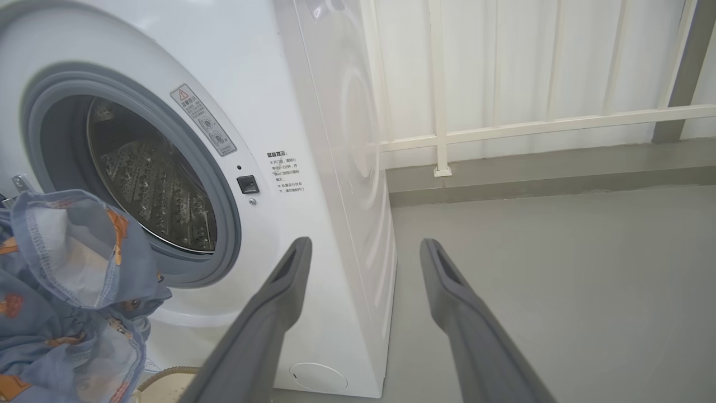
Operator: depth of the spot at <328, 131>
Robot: 304 millimetres
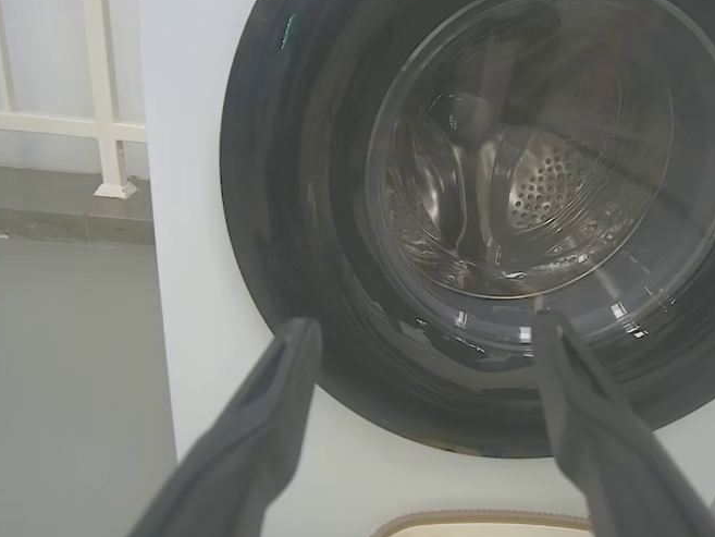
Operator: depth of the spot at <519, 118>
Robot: 393 millimetres
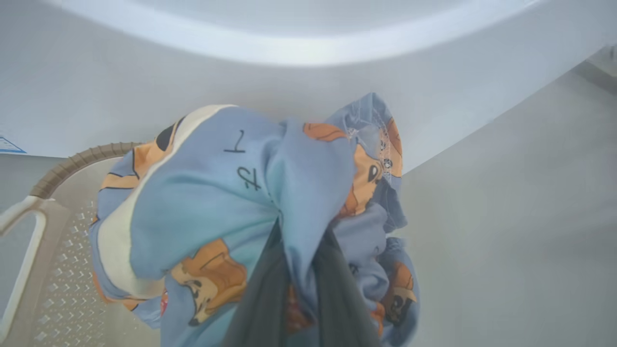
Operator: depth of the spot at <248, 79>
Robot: 183 millimetres
